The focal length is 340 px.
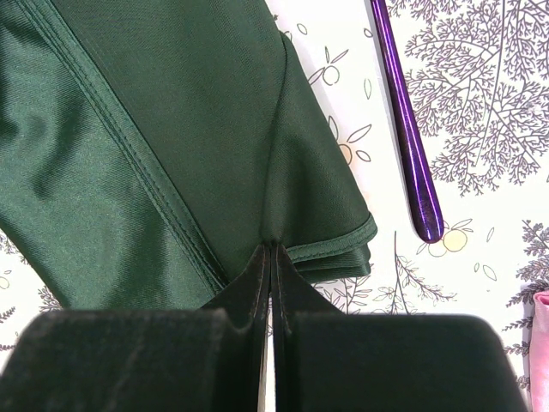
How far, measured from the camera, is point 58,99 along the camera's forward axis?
145 millimetres

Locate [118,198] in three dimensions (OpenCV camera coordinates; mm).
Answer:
(-72, -5, 155)

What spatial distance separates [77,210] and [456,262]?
176 mm

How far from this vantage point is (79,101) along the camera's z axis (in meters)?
0.14

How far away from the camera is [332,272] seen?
0.489 feet

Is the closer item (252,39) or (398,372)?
(398,372)

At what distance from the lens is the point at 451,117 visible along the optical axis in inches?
5.05

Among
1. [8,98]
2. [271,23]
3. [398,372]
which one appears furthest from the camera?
[8,98]

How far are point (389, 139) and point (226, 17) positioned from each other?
0.08m

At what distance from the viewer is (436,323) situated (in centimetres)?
3.4

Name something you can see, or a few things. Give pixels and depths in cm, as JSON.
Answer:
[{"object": "purple handle", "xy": [412, 146], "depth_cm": 13.2}]

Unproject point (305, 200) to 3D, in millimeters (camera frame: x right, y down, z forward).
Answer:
(12, -4, 136)

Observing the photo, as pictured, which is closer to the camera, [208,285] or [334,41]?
[334,41]

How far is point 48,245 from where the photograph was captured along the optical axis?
0.555 feet

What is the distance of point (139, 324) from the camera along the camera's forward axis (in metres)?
0.03

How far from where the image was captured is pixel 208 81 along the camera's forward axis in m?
0.13

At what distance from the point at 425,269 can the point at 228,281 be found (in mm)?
89

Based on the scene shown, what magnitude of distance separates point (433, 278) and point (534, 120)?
0.07 meters
